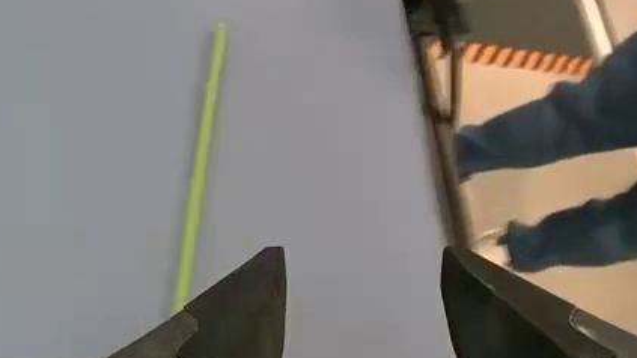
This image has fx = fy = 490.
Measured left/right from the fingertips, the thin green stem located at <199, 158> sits 65 millimetres to the left.
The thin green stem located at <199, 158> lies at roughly 222 millimetres from the camera.
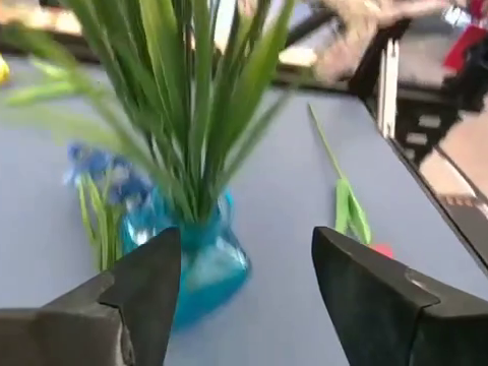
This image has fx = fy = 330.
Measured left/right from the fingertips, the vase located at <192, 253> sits 24 millimetres to the left.
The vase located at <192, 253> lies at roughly 190 millimetres from the camera.
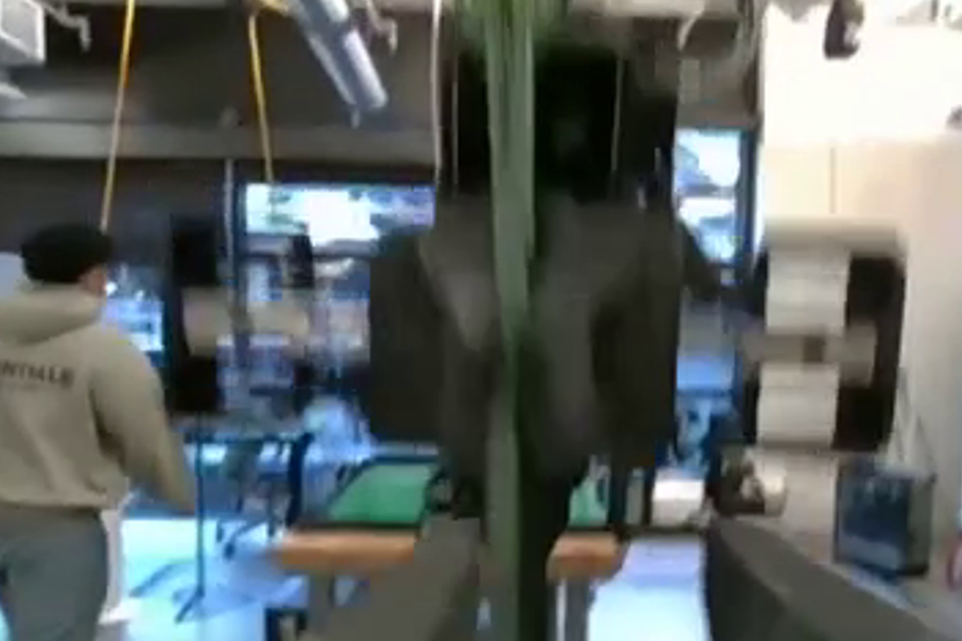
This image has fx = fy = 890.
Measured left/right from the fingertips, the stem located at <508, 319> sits 11 millimetres to the left.
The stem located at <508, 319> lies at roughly 195 millimetres from the camera.
